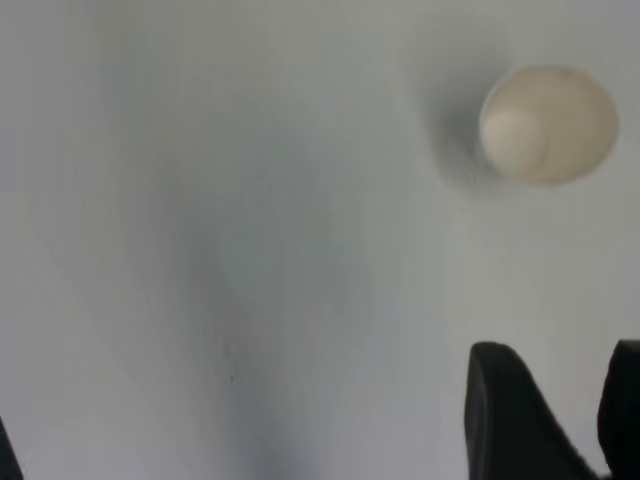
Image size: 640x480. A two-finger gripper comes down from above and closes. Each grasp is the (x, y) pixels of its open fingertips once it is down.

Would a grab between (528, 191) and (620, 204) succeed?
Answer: No

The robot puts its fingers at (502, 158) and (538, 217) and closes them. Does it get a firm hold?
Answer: No

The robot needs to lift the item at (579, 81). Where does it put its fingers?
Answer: [[543, 120], [634, 137]]

